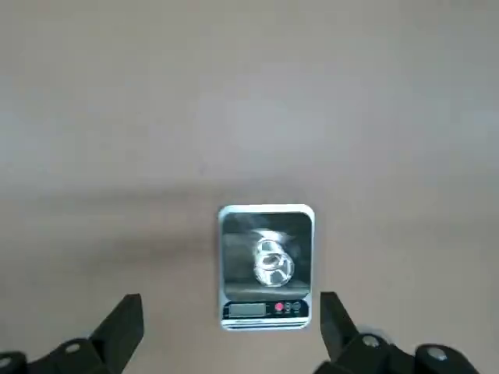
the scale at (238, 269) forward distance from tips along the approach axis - 31 cm
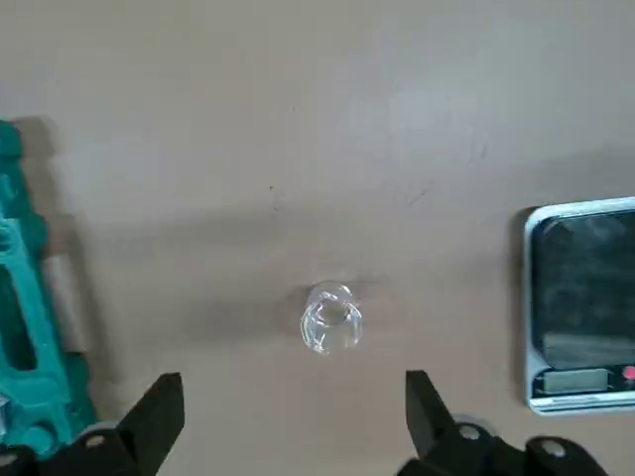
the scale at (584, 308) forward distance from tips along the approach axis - 18 cm
